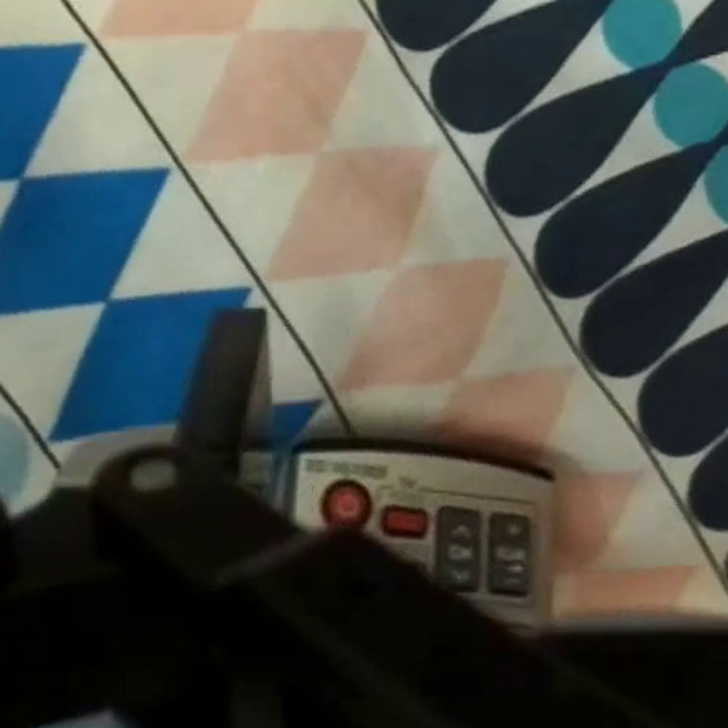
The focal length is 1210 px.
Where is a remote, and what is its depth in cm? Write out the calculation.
Location: (450, 506)
Endpoints: (288, 496), (548, 551)
Size in pixels = sqrt((548 - 288)^2 + (551 - 496)^2) = 266 px
Actual size: about 5.0 cm
Depth = focal length * actual size / size in pixels = 1210 * 5.0 / 266 = 22.7 cm
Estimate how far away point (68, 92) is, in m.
0.203
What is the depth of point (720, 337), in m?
0.240
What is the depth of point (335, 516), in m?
0.211
